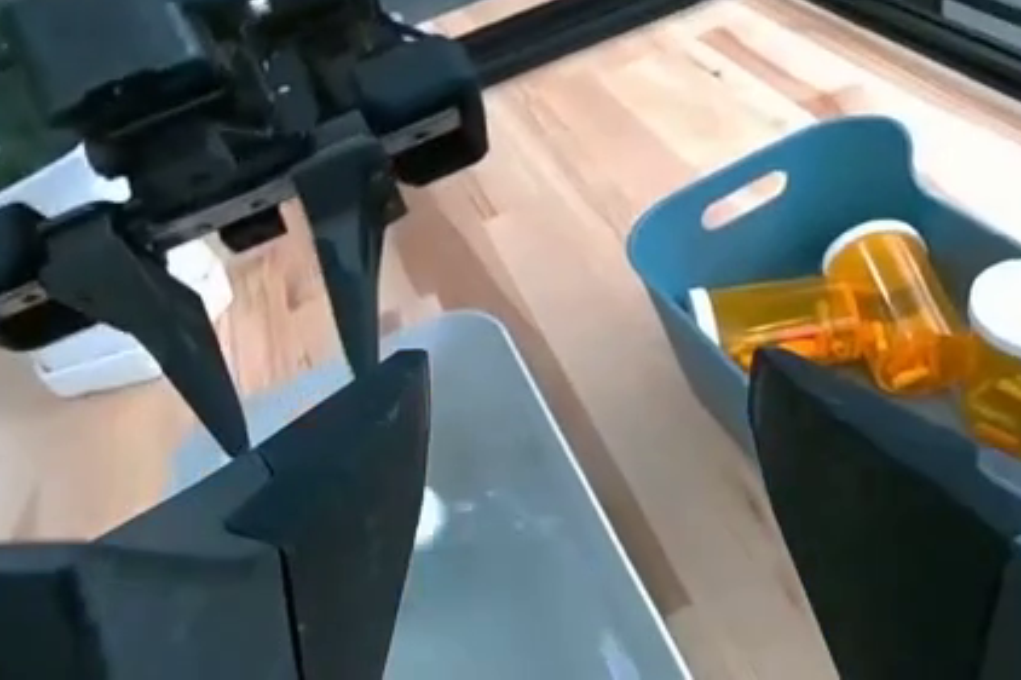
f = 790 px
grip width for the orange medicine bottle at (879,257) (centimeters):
3.3
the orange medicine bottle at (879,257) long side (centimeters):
7.6
